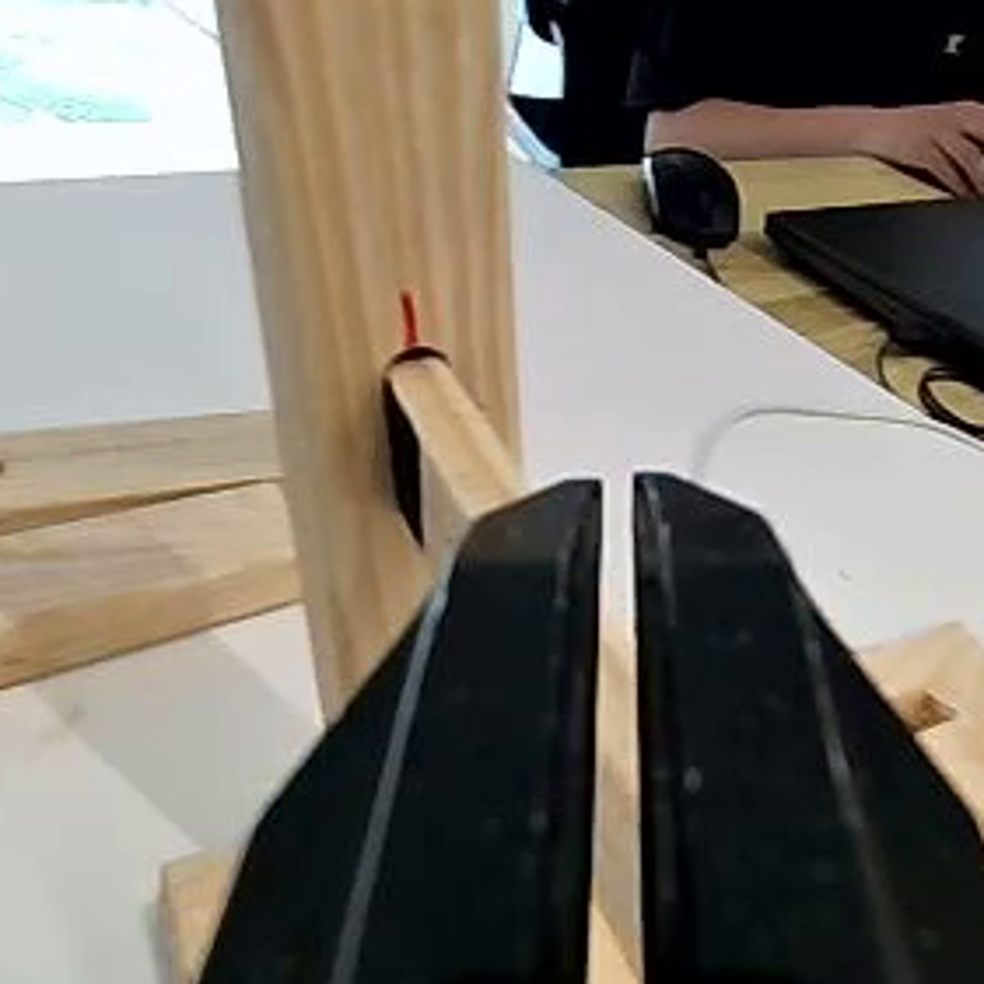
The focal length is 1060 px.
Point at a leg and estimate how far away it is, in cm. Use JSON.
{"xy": [323, 61], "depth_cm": 13.7}
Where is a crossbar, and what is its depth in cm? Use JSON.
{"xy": [442, 446], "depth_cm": 13.7}
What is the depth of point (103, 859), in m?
0.229
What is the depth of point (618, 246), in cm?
58.5
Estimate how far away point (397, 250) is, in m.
0.151
